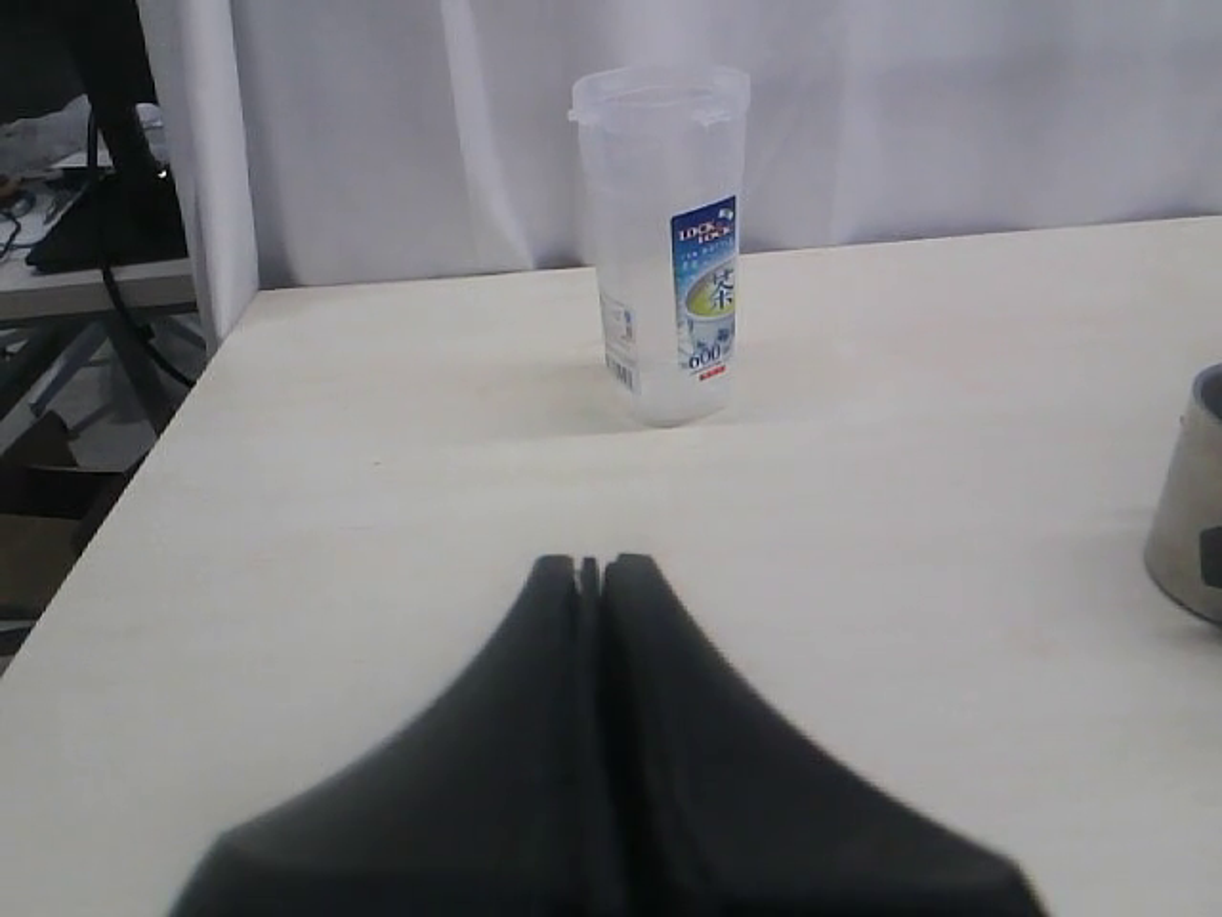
Input: I'm about to grab the tall plastic container. How wide is it?
(a) 70 millimetres (b) 143 millimetres
Output: a
Input: Could you tell me how long the tall plastic container is in the real world?
(a) 342 millimetres (b) 179 millimetres
Output: b
